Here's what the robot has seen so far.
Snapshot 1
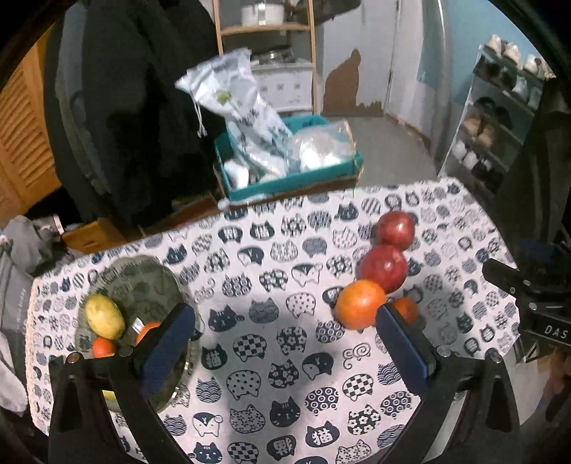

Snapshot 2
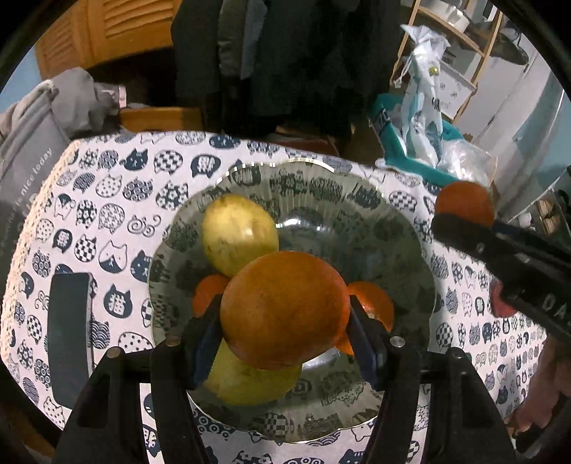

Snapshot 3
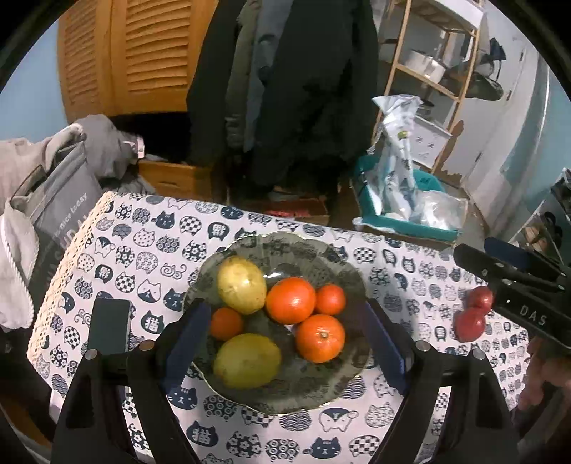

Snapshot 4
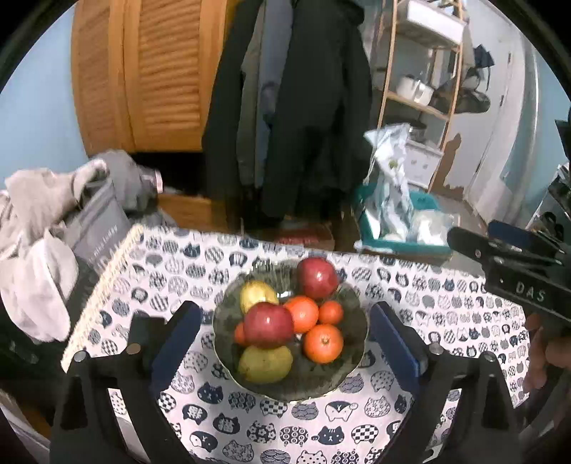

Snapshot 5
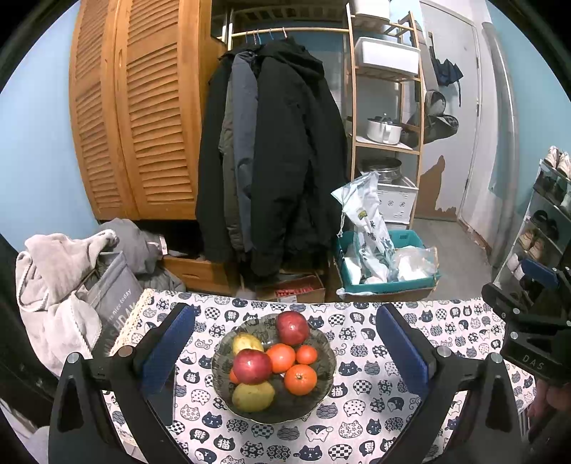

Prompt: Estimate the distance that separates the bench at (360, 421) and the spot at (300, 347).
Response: 20.0 centimetres

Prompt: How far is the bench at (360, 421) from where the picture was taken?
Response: 27.3 centimetres

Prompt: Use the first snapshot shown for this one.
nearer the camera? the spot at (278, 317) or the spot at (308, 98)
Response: The spot at (278, 317)

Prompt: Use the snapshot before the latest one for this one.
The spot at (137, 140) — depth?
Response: 62.0 centimetres

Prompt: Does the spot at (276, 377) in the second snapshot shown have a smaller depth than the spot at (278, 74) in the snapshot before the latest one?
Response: Yes

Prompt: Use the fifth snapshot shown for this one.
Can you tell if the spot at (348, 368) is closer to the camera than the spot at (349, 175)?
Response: Yes

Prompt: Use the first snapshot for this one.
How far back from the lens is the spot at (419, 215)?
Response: 37.7 centimetres

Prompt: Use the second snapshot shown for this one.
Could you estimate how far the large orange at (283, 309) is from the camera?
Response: 7.9 centimetres

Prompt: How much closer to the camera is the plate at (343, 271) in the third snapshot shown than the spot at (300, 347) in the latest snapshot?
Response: 9.3 centimetres

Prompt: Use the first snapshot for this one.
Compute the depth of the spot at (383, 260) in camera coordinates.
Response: 26.6 centimetres

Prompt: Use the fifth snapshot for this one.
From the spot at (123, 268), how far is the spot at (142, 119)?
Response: 51.8 centimetres

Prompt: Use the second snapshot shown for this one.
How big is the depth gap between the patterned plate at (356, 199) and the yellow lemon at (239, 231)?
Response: 8.8 centimetres

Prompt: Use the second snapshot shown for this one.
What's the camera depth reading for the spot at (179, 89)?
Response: 35.5 centimetres

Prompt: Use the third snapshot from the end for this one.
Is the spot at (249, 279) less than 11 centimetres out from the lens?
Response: No

